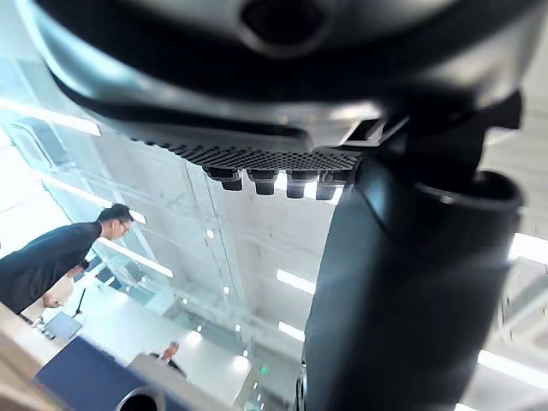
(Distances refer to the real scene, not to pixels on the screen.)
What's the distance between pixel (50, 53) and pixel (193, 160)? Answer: 3.9 centimetres
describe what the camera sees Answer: A tilted, upward view past large black and silver gripper parts into a bright white room with strip lights, a person in dark clothes leaning over at the left, and another person lower down.
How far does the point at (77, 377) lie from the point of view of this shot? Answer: 14.6 centimetres
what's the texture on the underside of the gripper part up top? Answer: fine grid of small bumps or ridges
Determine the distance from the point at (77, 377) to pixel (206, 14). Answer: 19.7 centimetres
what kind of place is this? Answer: bright indoor room with a white ceiling
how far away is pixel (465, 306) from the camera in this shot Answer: 4.4 centimetres
